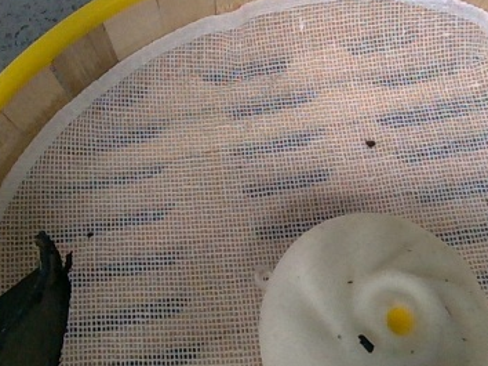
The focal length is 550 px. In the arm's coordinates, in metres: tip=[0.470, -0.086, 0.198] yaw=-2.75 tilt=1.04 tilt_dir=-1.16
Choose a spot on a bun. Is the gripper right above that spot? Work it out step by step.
Bun: at (375, 336)
Where the gripper would land: (284, 314)
Gap right in the picture: about 0.019 m
Gap up in the picture: about -0.007 m
Picture right, in the arm's axes = (cos(yaw), sin(yaw)) = (cos(-2.75), sin(-2.75)) = (-0.924, -0.382)
Picture up, in the arm's axes = (-sin(yaw), cos(yaw)) = (0.382, -0.924)
Move = gap right * picture right + gap up * picture up = 0.019 * (-0.924, -0.382) + (-0.007) * (0.382, -0.924) = (-0.020, -0.001) m
Target = tip + move = (0.470, -0.086) + (-0.020, -0.001) = (0.450, -0.087) m
Distance to move = sqrt((-0.020)^2 + (-0.001)^2) = 0.02002 m
Lined up (within 0.02 m)? 0.02002 >= 0.02, so no
